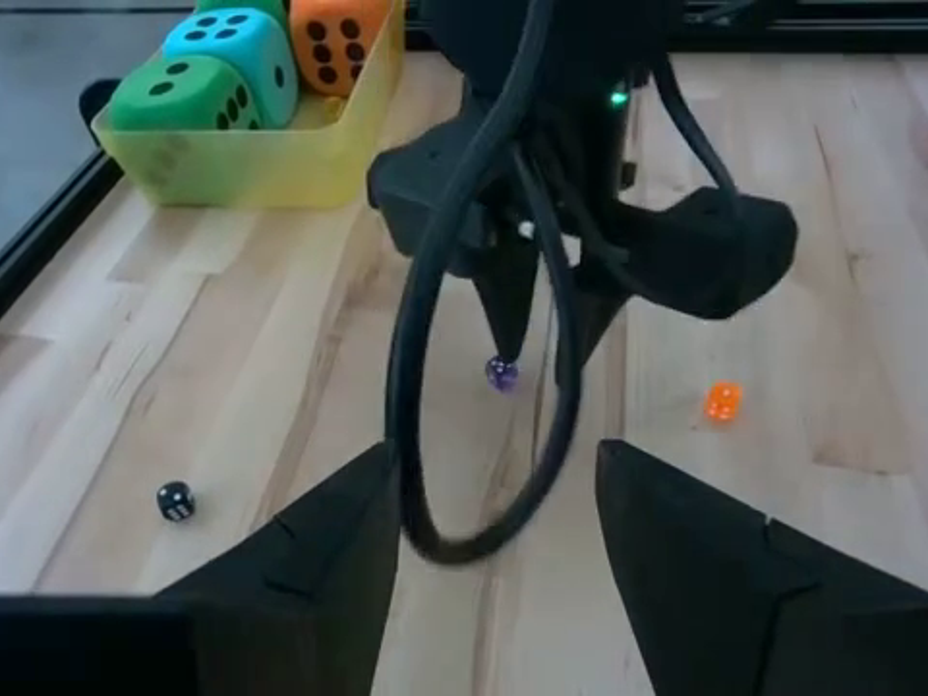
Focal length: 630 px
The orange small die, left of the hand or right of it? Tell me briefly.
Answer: Looks like right.
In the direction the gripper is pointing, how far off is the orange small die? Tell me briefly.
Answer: Looks like 0.189 m.
